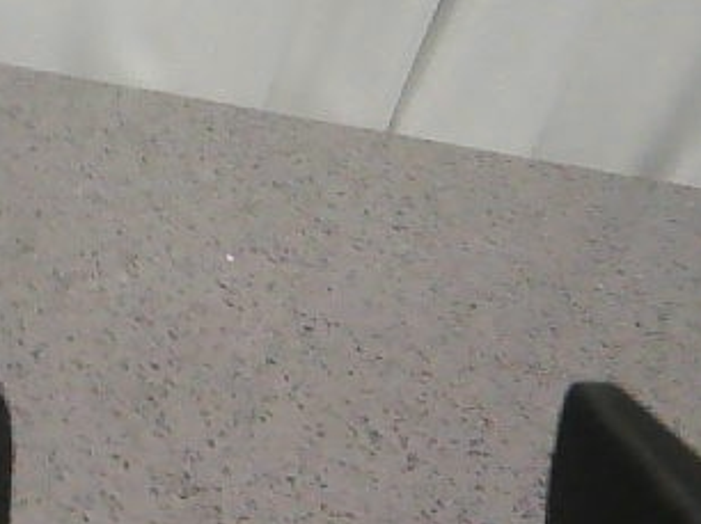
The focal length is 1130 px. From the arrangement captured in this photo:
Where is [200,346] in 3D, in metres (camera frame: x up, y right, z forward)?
(-0.031, -0.056, 0.422)

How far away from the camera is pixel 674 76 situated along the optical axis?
0.660m

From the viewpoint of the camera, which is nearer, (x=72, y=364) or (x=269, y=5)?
(x=72, y=364)

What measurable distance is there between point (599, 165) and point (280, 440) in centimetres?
34.7

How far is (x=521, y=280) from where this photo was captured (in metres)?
0.543

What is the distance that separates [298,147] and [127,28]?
10.2cm

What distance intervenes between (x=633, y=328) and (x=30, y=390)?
0.296m

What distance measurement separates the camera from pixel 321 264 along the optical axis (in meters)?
0.491

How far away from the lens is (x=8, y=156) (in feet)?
1.513

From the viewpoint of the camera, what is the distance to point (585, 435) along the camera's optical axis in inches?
4.32

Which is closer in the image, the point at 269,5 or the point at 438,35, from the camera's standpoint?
the point at 269,5

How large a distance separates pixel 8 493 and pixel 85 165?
38.1 cm

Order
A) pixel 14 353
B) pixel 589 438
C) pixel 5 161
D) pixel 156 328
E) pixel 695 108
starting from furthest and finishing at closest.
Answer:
pixel 695 108 > pixel 5 161 > pixel 156 328 > pixel 14 353 > pixel 589 438

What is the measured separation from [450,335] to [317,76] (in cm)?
16.6

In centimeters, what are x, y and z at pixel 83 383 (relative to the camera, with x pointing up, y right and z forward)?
(-4.1, -9.1, 38.6)

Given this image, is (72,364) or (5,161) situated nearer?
(72,364)

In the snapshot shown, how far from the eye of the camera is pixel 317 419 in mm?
418

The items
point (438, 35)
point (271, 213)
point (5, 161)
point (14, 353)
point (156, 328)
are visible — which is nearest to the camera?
point (14, 353)

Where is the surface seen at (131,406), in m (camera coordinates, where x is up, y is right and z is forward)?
(-0.048, -0.074, 0.387)

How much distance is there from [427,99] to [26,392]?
0.300 metres

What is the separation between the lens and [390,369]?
455 millimetres

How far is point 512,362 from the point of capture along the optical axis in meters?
0.491

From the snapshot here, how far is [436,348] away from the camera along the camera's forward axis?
0.477 metres
